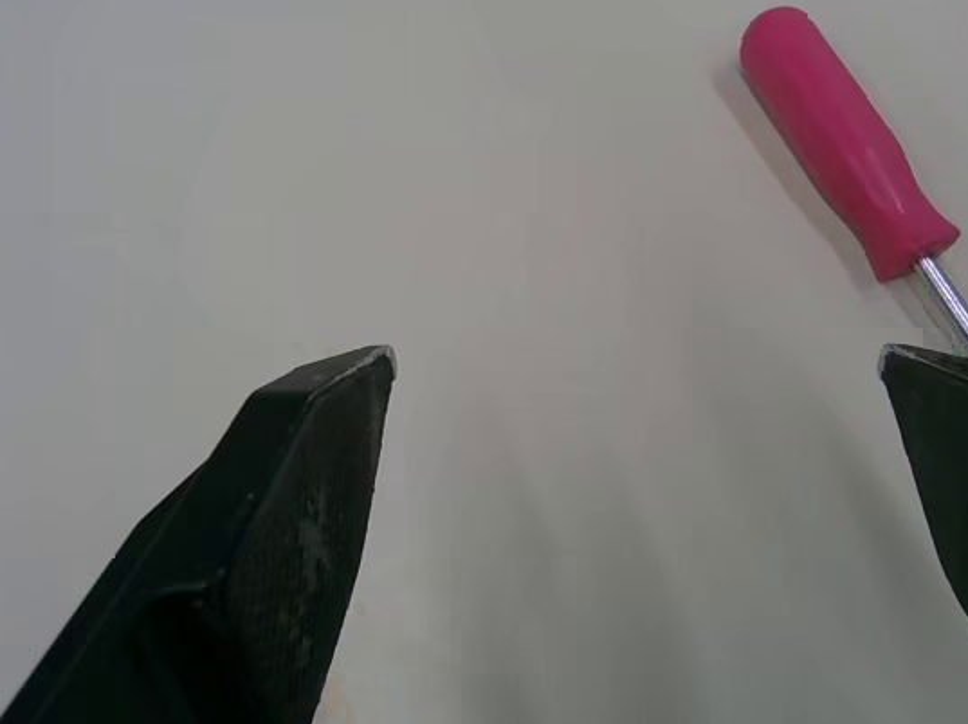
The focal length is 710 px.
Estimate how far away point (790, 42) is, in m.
0.202
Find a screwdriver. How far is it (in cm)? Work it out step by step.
Position in the image: (831, 126)
Edge pixels: (840, 217), (910, 170)
Apparent size = sqrt((910 - 840)^2 + (217 - 170)^2) = 84 px
Physical size ≈ 2.1 cm
Distance from the camera = focal length * physical size / apparent size = 710 * 2.1 / 84 = 17.8 cm
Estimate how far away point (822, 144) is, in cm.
19.1
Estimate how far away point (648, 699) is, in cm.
14.1
